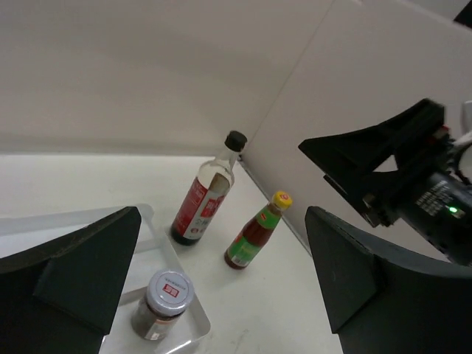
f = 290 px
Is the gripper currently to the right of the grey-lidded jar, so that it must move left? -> yes
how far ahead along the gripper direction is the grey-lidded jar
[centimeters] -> approx. 3.5 cm
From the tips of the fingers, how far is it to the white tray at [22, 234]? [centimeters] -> approx. 43.0 cm
